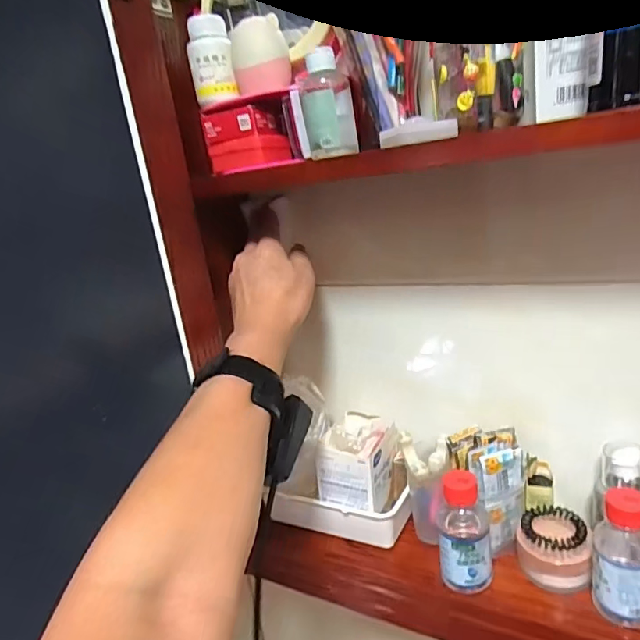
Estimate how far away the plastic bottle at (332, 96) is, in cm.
36.8
